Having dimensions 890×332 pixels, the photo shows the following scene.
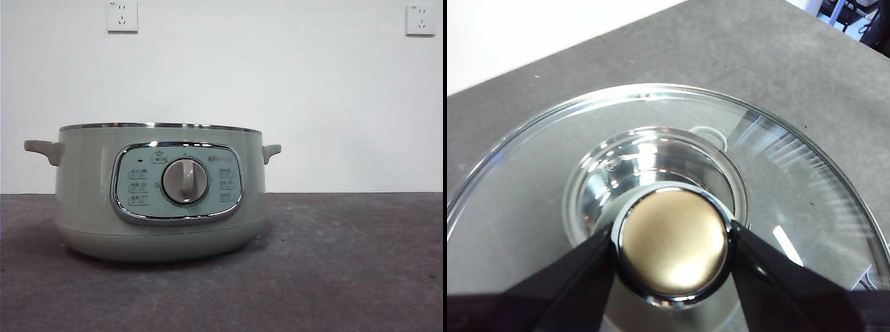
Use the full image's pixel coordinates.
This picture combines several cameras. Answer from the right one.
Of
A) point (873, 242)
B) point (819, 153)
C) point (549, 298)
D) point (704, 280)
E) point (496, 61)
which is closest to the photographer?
point (549, 298)

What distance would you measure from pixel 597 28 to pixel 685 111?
347 millimetres

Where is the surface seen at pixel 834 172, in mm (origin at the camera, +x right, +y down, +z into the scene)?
(112, 4, 218)

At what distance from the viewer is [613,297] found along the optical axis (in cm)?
12.0

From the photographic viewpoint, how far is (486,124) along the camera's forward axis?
0.645m

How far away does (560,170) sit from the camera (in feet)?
1.927

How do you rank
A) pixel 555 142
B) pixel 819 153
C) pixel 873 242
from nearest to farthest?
pixel 873 242 < pixel 819 153 < pixel 555 142

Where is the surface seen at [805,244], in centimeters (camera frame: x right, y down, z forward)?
(22.4, 12.9, 52.5)

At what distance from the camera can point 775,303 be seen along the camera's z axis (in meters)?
0.083

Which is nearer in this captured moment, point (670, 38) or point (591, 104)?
point (591, 104)

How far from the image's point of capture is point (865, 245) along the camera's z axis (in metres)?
0.196

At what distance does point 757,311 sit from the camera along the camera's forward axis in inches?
3.78

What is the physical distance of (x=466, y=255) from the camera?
1.615 ft

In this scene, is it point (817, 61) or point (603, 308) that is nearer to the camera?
point (603, 308)

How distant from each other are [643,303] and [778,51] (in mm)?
853

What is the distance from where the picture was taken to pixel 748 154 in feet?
2.060

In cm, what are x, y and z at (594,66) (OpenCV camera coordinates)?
(-17.5, -23.7, 76.6)

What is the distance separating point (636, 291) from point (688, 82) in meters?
0.690

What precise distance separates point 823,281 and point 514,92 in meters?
0.744

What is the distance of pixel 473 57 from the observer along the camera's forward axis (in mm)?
665

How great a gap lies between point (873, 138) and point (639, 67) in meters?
0.538

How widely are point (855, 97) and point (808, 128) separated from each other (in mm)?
167

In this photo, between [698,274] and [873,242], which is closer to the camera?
[698,274]
